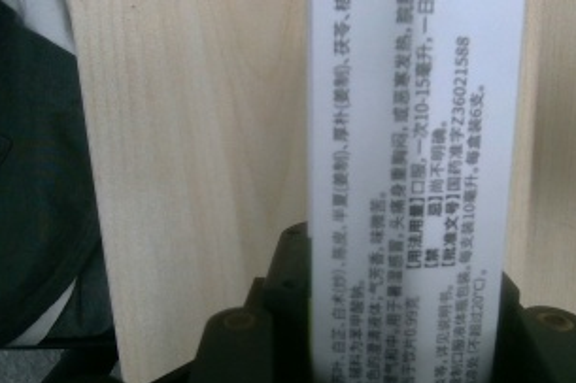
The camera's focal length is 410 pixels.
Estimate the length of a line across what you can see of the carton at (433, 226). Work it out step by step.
True size ≈ 3.2 cm
Opposite edges: (308, 225), (505, 227)
Size in pixels = √((505 - 308)² + (227 - 225)²) = 197 px
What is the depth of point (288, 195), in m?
0.148
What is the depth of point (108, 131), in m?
0.141
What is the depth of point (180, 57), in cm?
13.7
